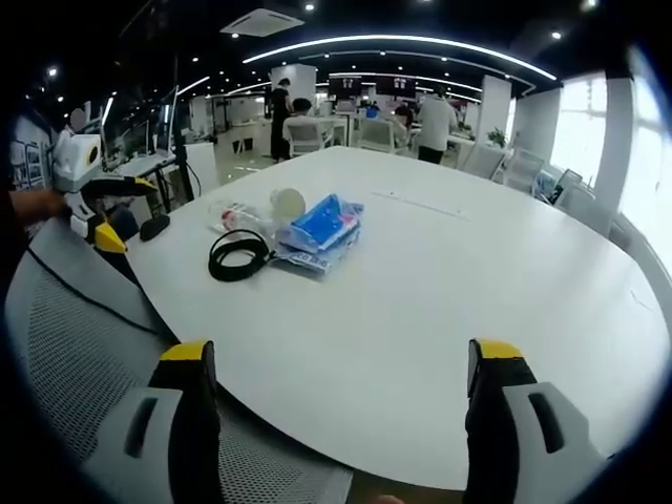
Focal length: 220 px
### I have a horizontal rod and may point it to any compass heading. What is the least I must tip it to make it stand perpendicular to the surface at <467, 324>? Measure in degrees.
90

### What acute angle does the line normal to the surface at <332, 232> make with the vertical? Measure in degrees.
28

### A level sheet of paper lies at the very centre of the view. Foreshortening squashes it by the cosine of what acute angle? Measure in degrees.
53

